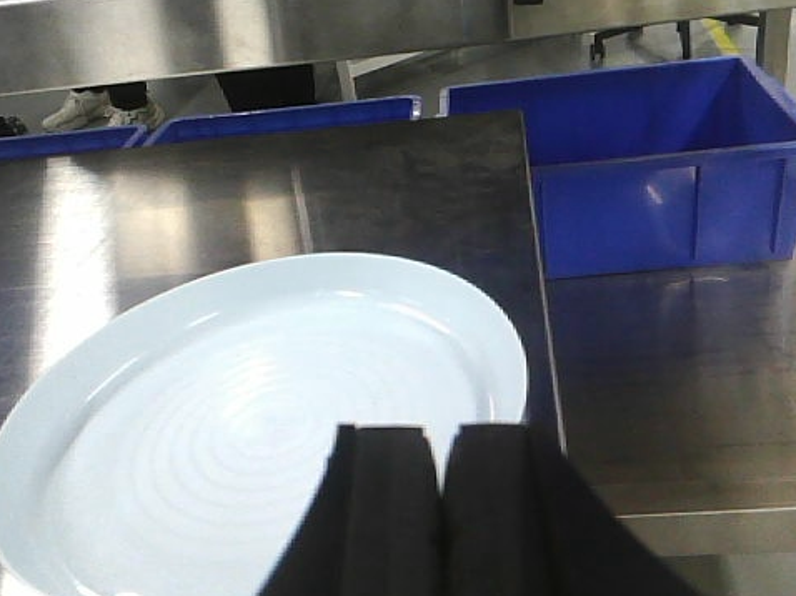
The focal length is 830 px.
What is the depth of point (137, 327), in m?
0.345
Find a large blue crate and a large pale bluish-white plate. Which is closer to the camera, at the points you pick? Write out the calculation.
Large blue crate: at (671, 165), depth ≈ 103.7 cm
Large pale bluish-white plate: at (154, 473), depth ≈ 29.5 cm
Comparison: 29.5 < 103.7
Closer to the camera: large pale bluish-white plate
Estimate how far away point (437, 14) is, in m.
0.527
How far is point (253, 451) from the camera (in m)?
0.295
